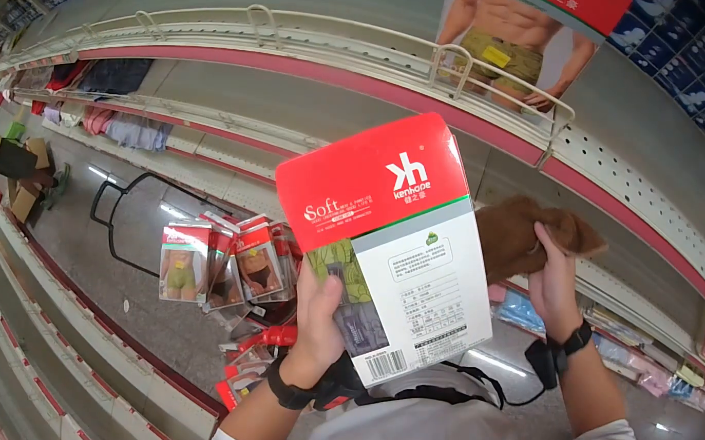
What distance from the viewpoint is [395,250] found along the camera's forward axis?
23.1 cm

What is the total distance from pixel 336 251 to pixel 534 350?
282 millimetres

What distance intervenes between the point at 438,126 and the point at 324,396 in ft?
0.983

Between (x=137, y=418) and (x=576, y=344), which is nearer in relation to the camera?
(x=576, y=344)

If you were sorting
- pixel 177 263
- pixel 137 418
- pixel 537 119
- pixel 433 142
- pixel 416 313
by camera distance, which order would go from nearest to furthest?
pixel 433 142, pixel 416 313, pixel 537 119, pixel 177 263, pixel 137 418

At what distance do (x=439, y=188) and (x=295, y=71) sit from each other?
0.242 meters

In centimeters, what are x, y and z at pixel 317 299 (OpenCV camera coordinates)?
(-2.5, 5.8, 22.7)

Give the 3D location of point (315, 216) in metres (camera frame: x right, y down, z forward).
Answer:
(-0.025, -0.003, 0.219)

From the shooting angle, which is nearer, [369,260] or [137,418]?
[369,260]

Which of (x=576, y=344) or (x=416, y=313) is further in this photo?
(x=576, y=344)

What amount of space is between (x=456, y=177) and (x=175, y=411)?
1.520 meters

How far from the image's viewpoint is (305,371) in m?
0.266

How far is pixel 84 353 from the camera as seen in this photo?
42.58 inches

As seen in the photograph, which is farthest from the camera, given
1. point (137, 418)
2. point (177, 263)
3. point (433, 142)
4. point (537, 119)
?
point (137, 418)

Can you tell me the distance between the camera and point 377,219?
0.224 metres

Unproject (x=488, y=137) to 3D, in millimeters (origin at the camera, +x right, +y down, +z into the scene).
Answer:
(150, -95, 321)

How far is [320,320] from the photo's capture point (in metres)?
0.230

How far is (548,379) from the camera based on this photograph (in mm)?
306

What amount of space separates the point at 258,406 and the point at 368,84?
38.6cm

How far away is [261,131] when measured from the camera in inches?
26.34

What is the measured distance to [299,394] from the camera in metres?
0.276

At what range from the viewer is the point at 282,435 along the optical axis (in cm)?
30.6

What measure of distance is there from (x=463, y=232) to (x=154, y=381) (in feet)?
5.042
